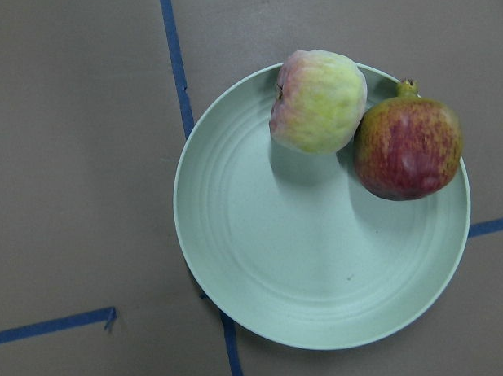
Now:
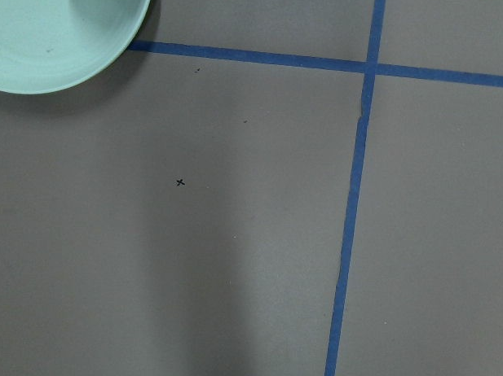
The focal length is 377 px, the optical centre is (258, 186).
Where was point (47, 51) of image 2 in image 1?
[348, 279]
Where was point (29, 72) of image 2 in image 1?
[341, 311]
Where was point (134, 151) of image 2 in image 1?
[479, 360]
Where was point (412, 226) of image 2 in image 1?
out of view
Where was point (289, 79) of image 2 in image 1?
out of view
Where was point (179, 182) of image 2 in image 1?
out of view
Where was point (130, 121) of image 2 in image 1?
[461, 326]
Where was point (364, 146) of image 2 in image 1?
out of view
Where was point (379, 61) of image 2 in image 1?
out of view
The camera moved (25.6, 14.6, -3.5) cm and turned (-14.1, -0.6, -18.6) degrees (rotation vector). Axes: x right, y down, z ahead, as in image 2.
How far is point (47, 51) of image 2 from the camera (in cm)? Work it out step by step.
In image 1: (348, 279)
Lens distortion: small
Corrected for the turn = (348, 279) rotated by (14.1, 0.6, 18.6) degrees = (330, 209)
Parallax in x = 330 - 47 = 283 px
Pixels from centre = 330 - 258 = 72 px
Depth = (focal length * move right - pixels from centre * move ahead) / parallax = (377 * 25.6 - 72 * (-3.5)) / 283 = (9651.2 - (-252)) / 283 = 9903.2 / 283 = 35.0 cm
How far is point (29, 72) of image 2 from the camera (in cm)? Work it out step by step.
In image 1: (341, 311)
Lens distortion: small
Corrected for the turn = (341, 311) rotated by (14.1, 0.6, 18.6) degrees = (313, 235)
Parallax in x = 313 - 29 = 284 px
Pixels from centre = 313 - 258 = 55 px
Depth = (focal length * move right - pixels from centre * move ahead) / parallax = (377 * 25.6 - 55 * (-3.5)) / 284 = (9651.2 - (-192.5)) / 284 = 9843.7 / 284 = 34.7 cm
